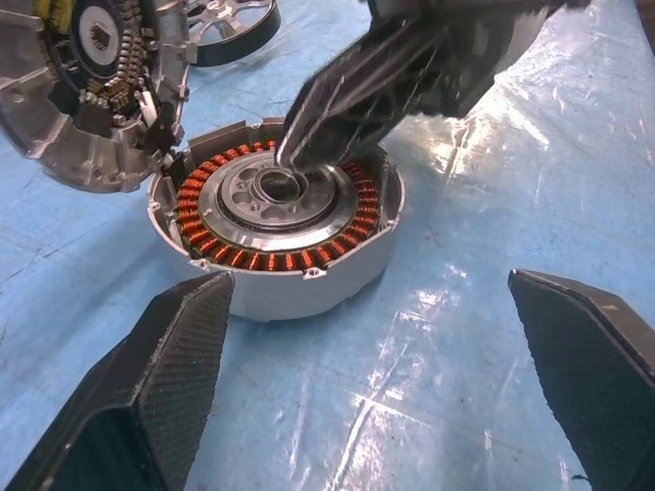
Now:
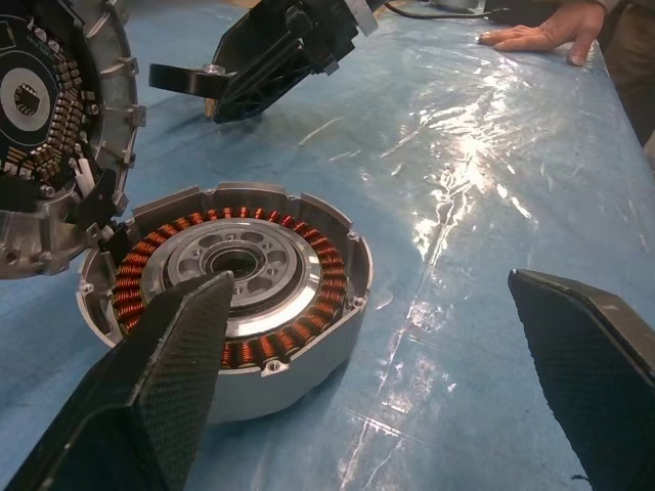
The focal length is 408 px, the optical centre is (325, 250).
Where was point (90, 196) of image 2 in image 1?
[153, 126]
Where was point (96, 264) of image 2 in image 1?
[160, 187]
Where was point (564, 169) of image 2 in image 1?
[576, 92]
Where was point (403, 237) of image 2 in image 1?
[421, 161]
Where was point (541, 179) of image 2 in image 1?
[553, 102]
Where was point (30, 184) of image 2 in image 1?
[106, 113]
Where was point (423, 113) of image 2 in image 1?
hidden
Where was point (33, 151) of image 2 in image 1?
[107, 83]
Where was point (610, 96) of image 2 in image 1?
[630, 14]
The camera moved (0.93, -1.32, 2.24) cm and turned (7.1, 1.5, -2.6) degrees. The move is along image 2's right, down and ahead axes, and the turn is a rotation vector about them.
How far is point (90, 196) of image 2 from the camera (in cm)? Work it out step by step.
In image 1: (153, 126)
Lens distortion: small
Without the rotation = (153, 126) rotated by (-7.1, -1.5, 2.6) degrees = (150, 171)
Parallax in x = 150 − 90 = 60 px
Pixels from centre = 150 − 325 = -175 px
Depth = (focal length × move right − pixels from centre × move ahead) / parallax = (408 × 0.93 − (-175) × 2.24) / 60 = (379.44 − (-392)) / 60 = 771.44 / 60 = 12.9 cm
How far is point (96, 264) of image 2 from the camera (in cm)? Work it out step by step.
In image 1: (160, 187)
Lens distortion: small
Without the rotation = (160, 187) rotated by (-7.1, -1.5, 2.6) degrees = (151, 230)
Parallax in x = 151 − 96 = 55 px
Pixels from centre = 151 − 325 = -174 px
Depth = (focal length × move right − pixels from centre × move ahead) / parallax = (408 × 0.93 − (-174) × 2.24) / 55 = (379.44 − (-389.76)) / 55 = 769.2 / 55 = 14.0 cm
